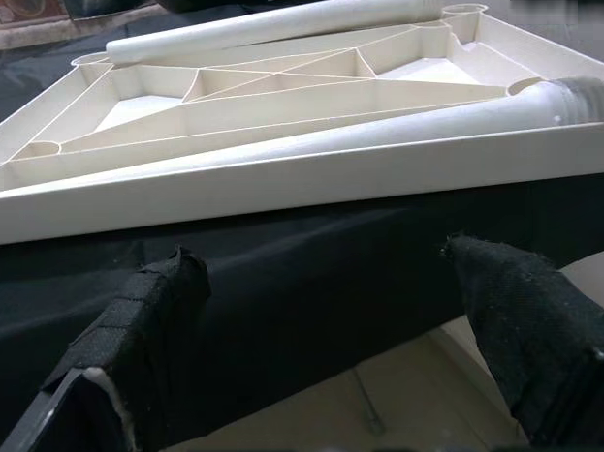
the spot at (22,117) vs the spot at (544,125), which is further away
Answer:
spot at (22,117)
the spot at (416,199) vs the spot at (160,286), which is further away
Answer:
spot at (416,199)
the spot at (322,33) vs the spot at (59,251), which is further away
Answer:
spot at (322,33)
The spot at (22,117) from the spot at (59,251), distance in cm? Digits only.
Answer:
19.3
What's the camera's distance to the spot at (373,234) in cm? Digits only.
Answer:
23.7
